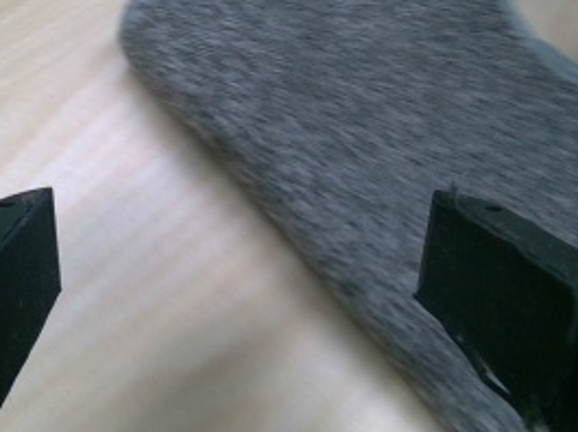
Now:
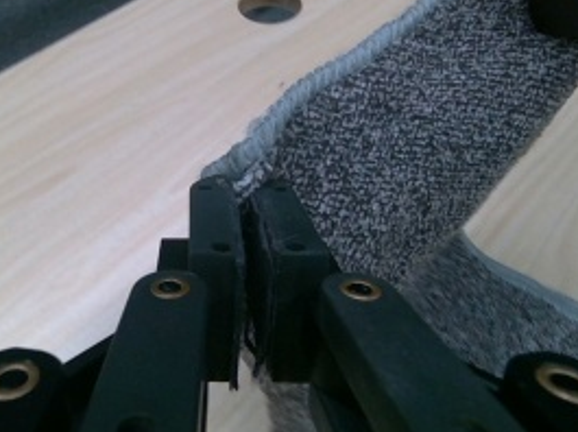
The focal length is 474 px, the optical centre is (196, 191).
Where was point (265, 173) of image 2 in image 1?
moved
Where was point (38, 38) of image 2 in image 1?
out of view
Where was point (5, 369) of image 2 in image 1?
on the gripper
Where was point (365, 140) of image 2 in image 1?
moved
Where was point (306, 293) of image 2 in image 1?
on the gripper
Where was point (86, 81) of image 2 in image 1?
out of view
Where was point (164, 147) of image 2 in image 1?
out of view
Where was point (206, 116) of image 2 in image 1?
out of view
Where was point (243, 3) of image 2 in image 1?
out of view
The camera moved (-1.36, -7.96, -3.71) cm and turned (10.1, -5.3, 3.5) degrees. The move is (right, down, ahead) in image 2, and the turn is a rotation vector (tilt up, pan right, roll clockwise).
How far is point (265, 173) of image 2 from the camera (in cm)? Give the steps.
Match in image 1: it moved, so can't triangulate
Depth: about 10.5 cm
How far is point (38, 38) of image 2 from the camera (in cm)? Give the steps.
Match in image 1: out of view, so can't triangulate
Depth: about 141.4 cm
